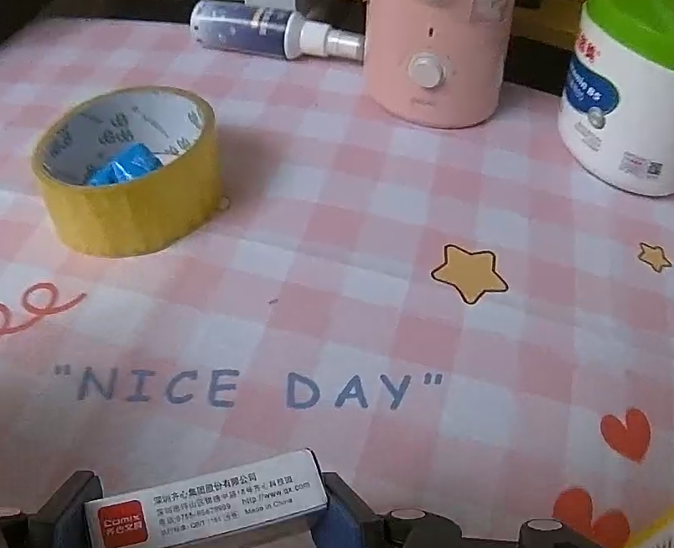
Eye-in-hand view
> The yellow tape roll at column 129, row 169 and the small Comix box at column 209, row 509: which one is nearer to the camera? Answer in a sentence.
The nearer one is the small Comix box.
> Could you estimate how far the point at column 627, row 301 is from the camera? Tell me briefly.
280 mm from the camera.
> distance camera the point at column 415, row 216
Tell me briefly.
Roughly 306 mm from the viewpoint.
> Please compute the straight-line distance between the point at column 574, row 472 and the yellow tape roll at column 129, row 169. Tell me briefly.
approx 223 mm
